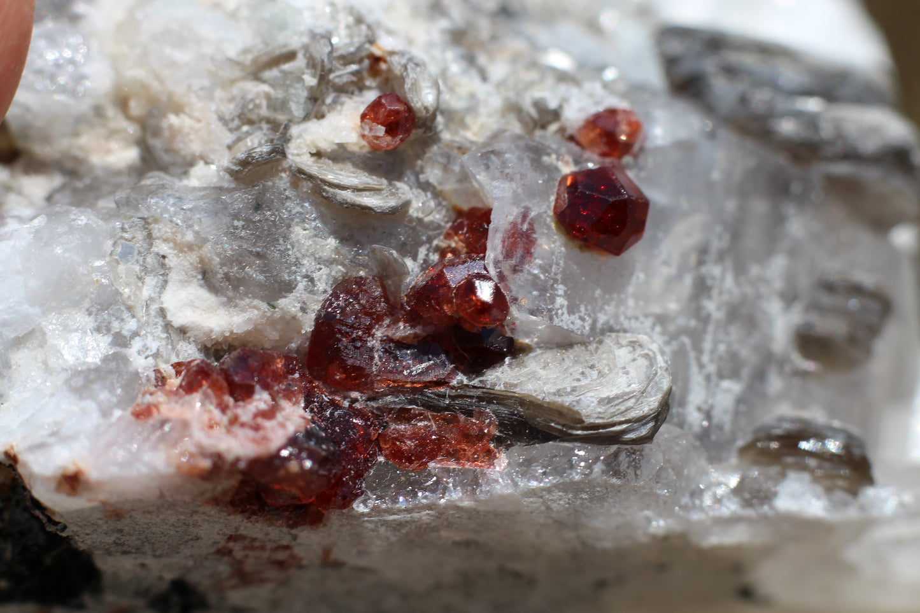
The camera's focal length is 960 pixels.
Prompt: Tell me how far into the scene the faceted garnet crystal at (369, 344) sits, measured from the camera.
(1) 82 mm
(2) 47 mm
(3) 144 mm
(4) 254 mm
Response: (2)

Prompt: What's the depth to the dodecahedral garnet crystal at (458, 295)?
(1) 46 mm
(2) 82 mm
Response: (1)

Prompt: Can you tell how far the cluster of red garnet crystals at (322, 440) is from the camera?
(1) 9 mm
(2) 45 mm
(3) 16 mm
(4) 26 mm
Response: (2)

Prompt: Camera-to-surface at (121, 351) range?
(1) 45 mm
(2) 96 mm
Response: (1)

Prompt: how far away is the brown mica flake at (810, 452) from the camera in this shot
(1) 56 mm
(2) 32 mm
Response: (1)

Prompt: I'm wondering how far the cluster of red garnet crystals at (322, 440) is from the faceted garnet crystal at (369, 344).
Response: 5 mm.

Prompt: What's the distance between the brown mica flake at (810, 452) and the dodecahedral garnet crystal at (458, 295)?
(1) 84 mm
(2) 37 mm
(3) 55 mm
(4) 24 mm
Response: (4)

